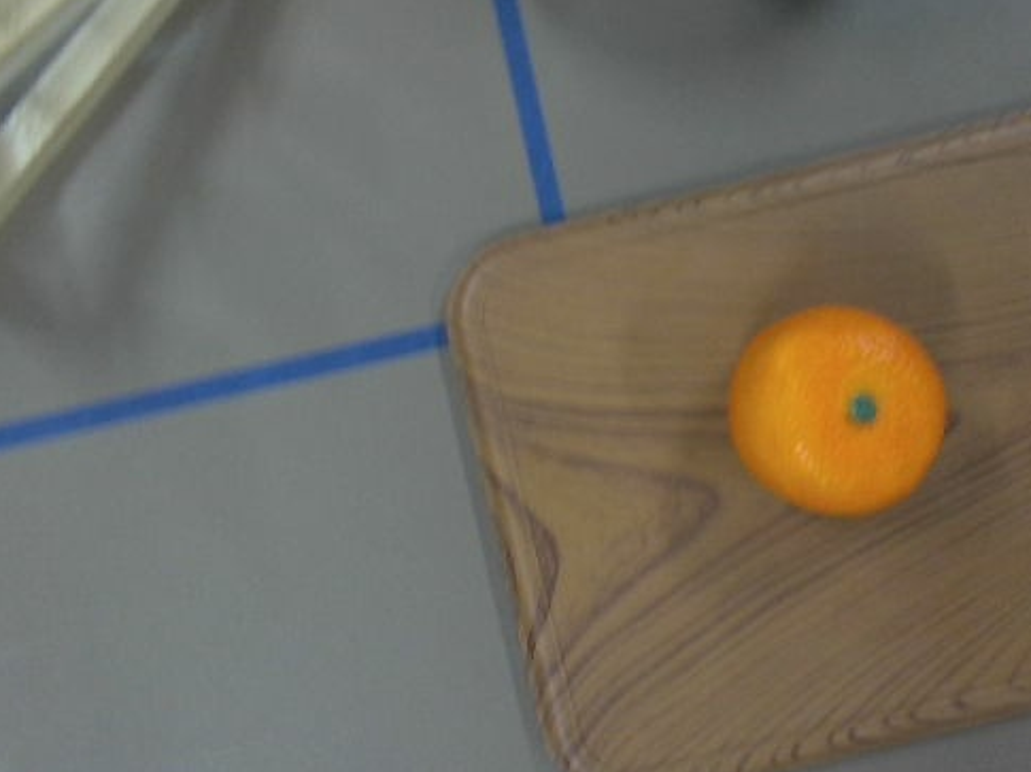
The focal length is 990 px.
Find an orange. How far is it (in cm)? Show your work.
Location: (840, 411)
Edges: (730, 412), (949, 412)
Size in the image = 949 − 730 = 219 px
True size ≈ 7.2 cm
Depth = focal length × true size ÷ size in the image = 990 × 7.2 ÷ 219 = 32.5 cm
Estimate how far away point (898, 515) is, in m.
0.369
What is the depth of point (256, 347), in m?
0.403
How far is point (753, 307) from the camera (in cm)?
38.1
